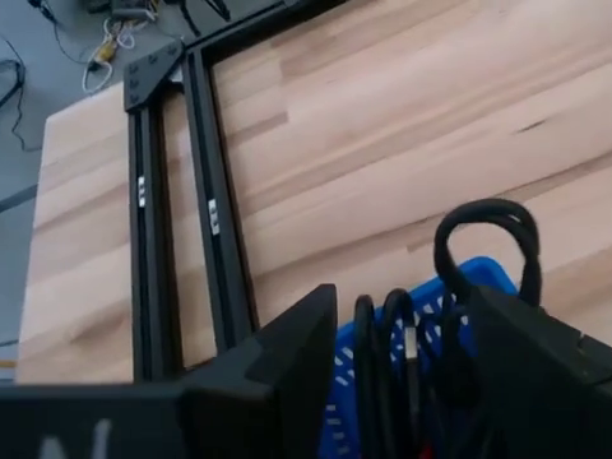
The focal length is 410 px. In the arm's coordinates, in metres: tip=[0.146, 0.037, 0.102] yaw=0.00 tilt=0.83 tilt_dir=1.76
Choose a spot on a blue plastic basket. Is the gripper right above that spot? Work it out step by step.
Blue plastic basket: pixel (481, 268)
Going straight down, the gripper lands at: (430, 354)
Offset right in the image ≈ 0.024 m
Offset up in the image ≈ 0.032 m
Image right, in the arm's axes = (cos(yaw), sin(yaw)) = (cos(0.00), sin(0.00)) = (1.000, 0.000)
Image up, in the arm's axes = (-sin(yaw), cos(yaw)) = (0.000, 1.000)
Move = offset right × image right + offset up × image up = 0.024 × (1.000, 0.000) + 0.032 × (0.000, 1.000) = (0.024, 0.032) m
Goal = tip + move = (0.146, 0.037) + (0.024, 0.032) = (0.170, 0.069) m
Length of the move = √(0.024² + 0.032²) = 0.040 m
Lined up (within 0.02 m)? 0.040 ≥ 0.02, so no
